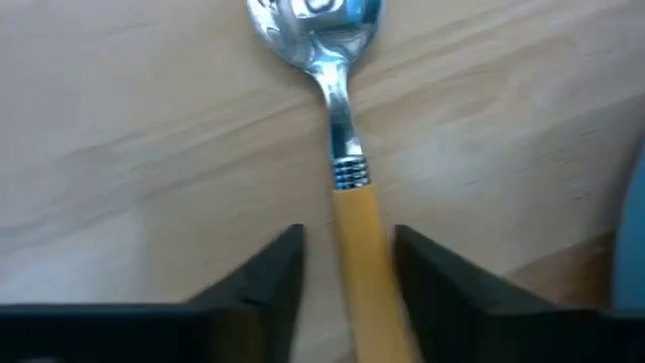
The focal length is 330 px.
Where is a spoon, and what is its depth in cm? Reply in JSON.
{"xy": [318, 31], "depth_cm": 8.9}
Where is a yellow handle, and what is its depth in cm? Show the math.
Location: (381, 343)
Opposite edges: (344, 281), (393, 273)
Size in pixels = √((393 − 344)² + (281 − 273)²) = 50 px
Real size ≈ 1.5 cm
Depth = focal length × real size ÷ size in pixels = 330 × 1.5 ÷ 50 = 9.9 cm
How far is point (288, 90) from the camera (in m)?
0.099
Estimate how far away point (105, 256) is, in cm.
9.9
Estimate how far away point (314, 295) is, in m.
0.103
